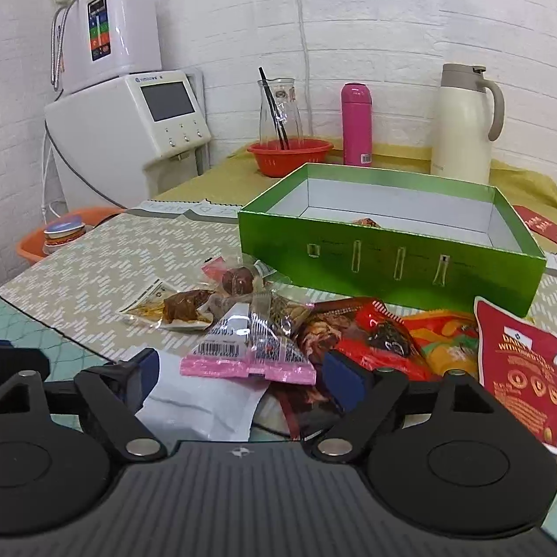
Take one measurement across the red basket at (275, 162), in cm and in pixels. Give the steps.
Actual span ≈ 14.2 cm
Opposite edges: (256, 160), (326, 156)
Span in pixels = √((326 - 256)² + (160 - 156)²) = 70 px
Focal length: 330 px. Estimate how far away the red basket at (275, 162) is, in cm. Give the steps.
Depth = focal length × actual span / span in pixels = 330 × 14.2 / 70 = 66.9 cm
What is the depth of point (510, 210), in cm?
26.5
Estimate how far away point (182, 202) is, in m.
0.560
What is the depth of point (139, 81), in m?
0.629
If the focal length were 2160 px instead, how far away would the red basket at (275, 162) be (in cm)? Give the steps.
Depth = focal length × actual span / span in pixels = 2160 × 14.2 / 70 = 438.2 cm
